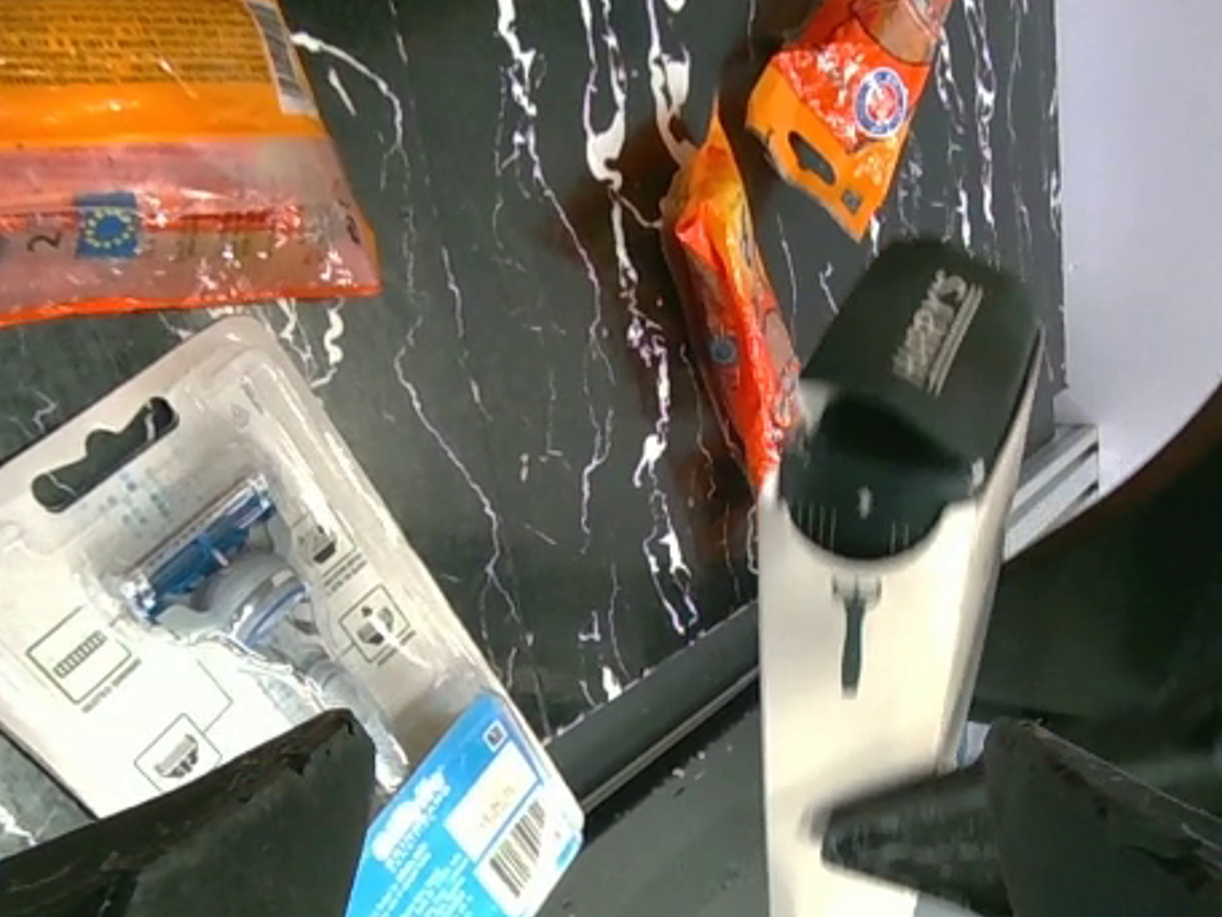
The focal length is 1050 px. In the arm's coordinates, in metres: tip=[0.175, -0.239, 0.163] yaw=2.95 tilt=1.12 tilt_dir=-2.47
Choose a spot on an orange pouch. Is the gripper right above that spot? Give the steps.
Orange pouch: pixel (65, 143)
Where the gripper would land: (179, 636)
Gap right in the image ≈ -0.027 m
Gap up in the image ≈ 0.097 m
Image right, in the arm's axes = (cos(yaw), sin(yaw)) = (cos(2.95), sin(2.95)) = (-0.982, 0.190)
Image up, in the arm's axes = (-sin(yaw), cos(yaw)) = (-0.190, -0.982)
Move = gap right × image right + gap up × image up = -0.027 × (-0.982, 0.190) + 0.097 × (-0.190, -0.982) = (0.008, -0.100) m
New position = tip + move = (0.175, -0.239) + (0.008, -0.100) = (0.183, -0.339) m
Distance to move = √(0.008² + (-0.100)²) = 0.100 m
Lined up (within 0.02 m)? 0.100 ≥ 0.02, so no
